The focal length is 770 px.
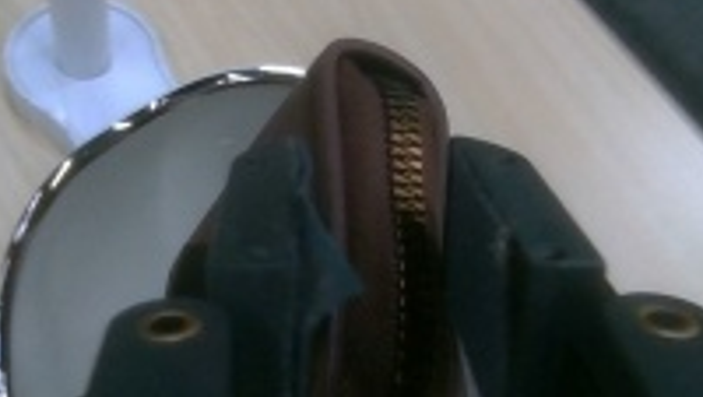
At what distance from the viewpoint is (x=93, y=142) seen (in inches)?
7.31

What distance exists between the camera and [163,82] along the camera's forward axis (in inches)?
11.15

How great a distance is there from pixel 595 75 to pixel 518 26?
4.2 cm

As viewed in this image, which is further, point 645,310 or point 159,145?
point 159,145

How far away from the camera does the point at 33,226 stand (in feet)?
0.57

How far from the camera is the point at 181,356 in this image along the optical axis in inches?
2.55

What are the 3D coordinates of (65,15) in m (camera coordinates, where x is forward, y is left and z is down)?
(0.255, 0.099, -0.063)

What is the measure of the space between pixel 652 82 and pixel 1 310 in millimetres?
300

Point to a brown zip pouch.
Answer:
(374, 310)

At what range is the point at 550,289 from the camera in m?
0.08

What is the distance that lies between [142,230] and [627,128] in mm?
230

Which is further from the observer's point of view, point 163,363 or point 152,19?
point 152,19

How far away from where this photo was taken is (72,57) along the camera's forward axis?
0.27m

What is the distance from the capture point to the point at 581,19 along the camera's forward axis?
0.37 metres

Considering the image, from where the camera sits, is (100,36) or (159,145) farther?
(100,36)

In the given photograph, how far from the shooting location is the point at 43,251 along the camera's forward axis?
0.586 ft

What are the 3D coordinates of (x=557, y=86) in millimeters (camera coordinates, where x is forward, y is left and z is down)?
(347, -92, -51)

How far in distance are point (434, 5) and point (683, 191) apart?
0.14m
